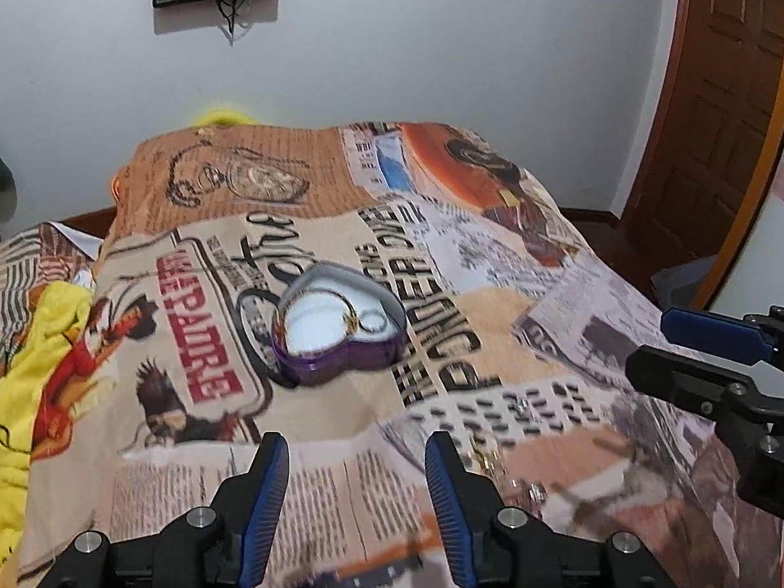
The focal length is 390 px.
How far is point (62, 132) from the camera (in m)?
0.96
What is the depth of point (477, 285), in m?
0.34
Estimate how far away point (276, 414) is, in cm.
26.5
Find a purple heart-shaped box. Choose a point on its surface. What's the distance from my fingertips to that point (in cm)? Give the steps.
Where the fingertips would meet: at (356, 446), depth ~ 13.1 cm
Purple heart-shaped box: at (355, 355), depth ~ 28.5 cm
Ahead = object depth - fingertip depth = 28.5 - 13.1 = 15.4 cm
Right of the fingertips ~ -0.1 cm
Down from the fingertips ~ -2.7 cm
Distance = sqrt(ahead**2 + right**2 + down**2) = sqrt(15.4**2 + (-0.1)**2 + (-2.7)**2) = 15.6 cm
